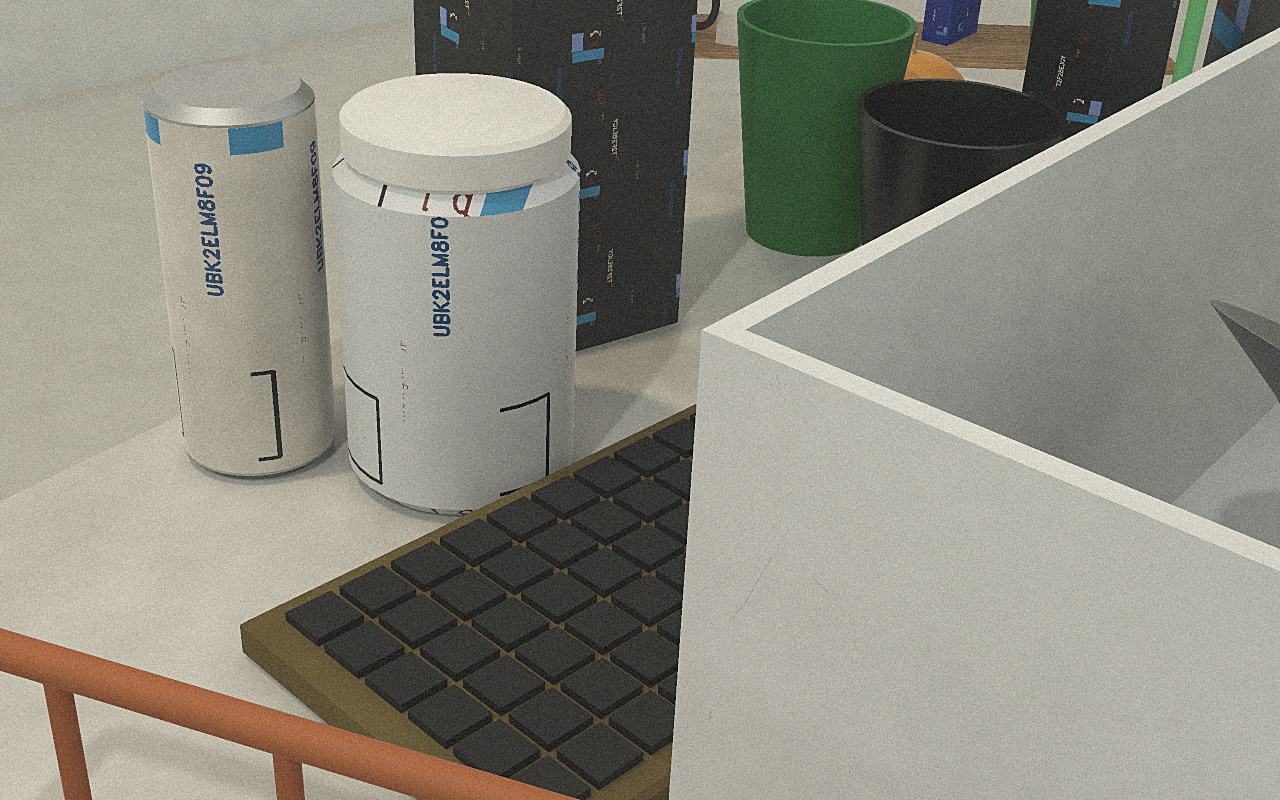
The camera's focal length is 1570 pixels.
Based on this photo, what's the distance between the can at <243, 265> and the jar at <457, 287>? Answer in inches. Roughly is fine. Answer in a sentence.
The vector from the can at <243, 265> to the jar at <457, 287> has a length of 3 in.
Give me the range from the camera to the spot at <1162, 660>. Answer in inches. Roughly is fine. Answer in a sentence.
The spot at <1162, 660> appears at a camera distance of 10 in.
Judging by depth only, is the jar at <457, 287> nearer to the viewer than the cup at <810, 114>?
yes
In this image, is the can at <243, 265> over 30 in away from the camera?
no
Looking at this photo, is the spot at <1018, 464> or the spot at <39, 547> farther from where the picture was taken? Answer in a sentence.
Of the spot at <1018, 464> and the spot at <39, 547>, the more distant from the viewpoint is the spot at <39, 547>.
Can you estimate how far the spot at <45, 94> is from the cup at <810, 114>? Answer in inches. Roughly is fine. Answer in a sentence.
Between the cup at <810, 114> and the spot at <45, 94>, the distance is 88 in.
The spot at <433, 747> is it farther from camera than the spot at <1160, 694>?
yes
